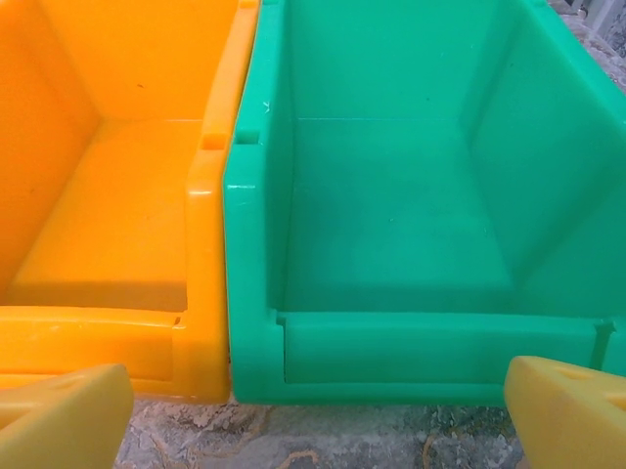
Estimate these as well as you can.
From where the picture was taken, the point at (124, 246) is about 17.8 cm away.
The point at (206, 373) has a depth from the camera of 11.1 cm.
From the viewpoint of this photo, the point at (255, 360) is 10.9 cm away.
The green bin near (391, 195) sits 19.6 cm from the camera.
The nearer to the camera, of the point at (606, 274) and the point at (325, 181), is the point at (606, 274).
